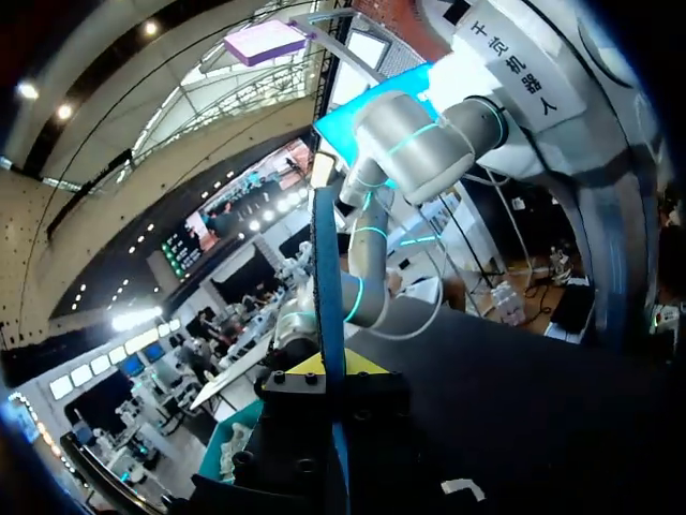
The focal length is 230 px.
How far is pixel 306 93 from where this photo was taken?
5007 mm

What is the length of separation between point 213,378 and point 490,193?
132.78 inches

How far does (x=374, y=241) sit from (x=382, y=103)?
305 mm

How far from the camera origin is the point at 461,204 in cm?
211.7

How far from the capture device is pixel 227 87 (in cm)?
390.4

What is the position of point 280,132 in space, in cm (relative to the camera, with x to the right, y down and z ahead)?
(-164.8, -353.8, 529.3)

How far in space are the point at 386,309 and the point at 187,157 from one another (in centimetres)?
643.1

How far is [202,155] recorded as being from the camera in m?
4.644

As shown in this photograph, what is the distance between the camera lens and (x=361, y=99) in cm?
117.2

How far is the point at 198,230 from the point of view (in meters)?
5.976

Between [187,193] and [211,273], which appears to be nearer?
[187,193]

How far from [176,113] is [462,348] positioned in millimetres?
6752

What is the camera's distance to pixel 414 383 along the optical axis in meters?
0.501

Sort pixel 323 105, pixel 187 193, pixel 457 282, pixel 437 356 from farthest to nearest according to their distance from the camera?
pixel 187 193 > pixel 323 105 > pixel 457 282 > pixel 437 356

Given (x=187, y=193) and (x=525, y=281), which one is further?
(x=187, y=193)

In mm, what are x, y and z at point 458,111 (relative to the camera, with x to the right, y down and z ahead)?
(215, -278, 306)

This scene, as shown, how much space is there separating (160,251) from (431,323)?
7.827m

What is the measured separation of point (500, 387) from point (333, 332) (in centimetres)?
44.3

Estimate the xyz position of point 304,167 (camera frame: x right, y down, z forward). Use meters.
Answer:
(-1.071, -2.823, 6.297)

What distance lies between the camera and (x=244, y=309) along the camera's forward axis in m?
5.443

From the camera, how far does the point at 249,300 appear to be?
18.624 feet

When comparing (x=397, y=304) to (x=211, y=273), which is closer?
(x=397, y=304)

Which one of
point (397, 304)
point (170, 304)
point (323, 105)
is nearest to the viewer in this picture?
point (397, 304)
